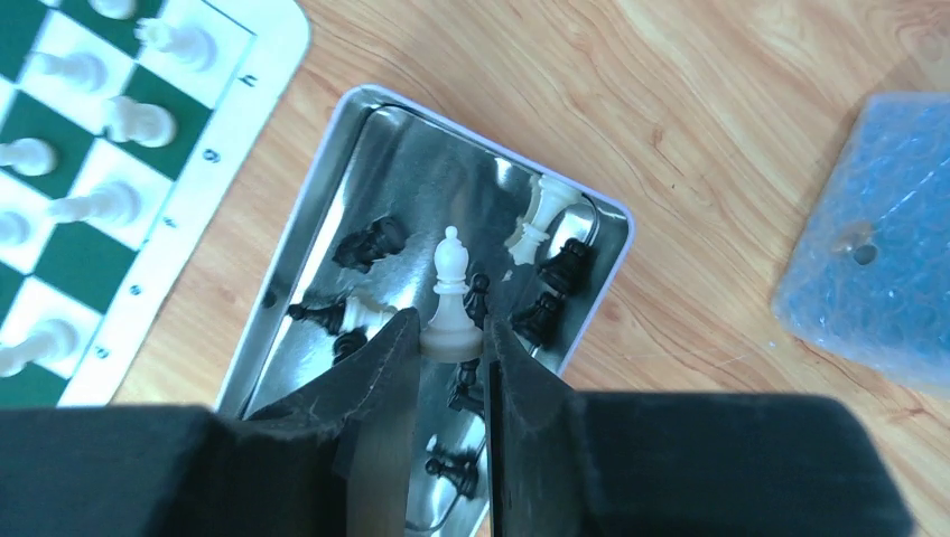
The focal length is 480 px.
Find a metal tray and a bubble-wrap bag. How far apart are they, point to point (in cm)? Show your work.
Metal tray: pixel (403, 165), depth ≈ 21.4 cm
Bubble-wrap bag: pixel (862, 295), depth ≈ 18.4 cm
Difference in the image plane ≈ 19.0 cm
Depth difference = 21.4 − 18.4 = 3.0 cm
Straight-line distance = √(difference in the image plane² + depth difference²) = √(19.0² + 3.0²) = 19.2 cm
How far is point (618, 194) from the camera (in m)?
0.22
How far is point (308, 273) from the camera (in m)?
0.22
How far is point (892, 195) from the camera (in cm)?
18.4
